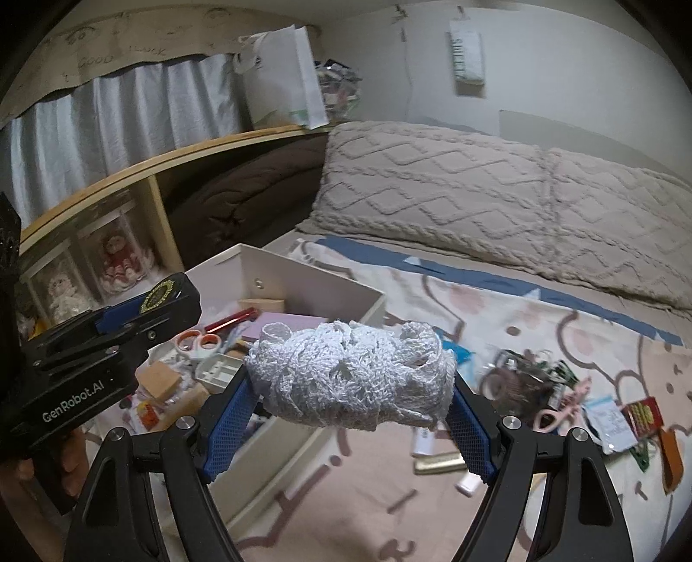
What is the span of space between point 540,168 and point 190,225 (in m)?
0.881

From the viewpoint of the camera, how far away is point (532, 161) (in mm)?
515

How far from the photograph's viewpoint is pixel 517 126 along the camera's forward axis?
73.8cm

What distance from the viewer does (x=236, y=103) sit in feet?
2.373

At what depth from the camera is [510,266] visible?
0.536 m

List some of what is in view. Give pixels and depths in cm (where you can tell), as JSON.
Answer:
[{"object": "wooden shelf", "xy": [129, 173]}, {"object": "red tube", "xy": [231, 322], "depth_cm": 34.6}, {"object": "tin", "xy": [162, 296], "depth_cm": 13.4}]

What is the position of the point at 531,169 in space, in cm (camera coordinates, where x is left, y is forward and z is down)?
(-47.8, 51.5, -33.3)

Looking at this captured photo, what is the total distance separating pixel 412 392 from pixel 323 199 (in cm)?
71.0

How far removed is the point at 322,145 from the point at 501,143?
527 mm

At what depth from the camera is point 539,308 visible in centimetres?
35.0

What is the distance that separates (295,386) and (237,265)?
36.8 centimetres

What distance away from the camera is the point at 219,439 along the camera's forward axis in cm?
6.7

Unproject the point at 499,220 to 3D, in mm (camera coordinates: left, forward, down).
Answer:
(-354, 537, -181)

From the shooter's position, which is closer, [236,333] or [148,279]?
[236,333]

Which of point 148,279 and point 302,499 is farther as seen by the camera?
point 148,279

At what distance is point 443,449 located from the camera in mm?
235

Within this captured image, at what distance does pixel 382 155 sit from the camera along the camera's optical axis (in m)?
0.640

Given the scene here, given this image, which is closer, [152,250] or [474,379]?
[474,379]
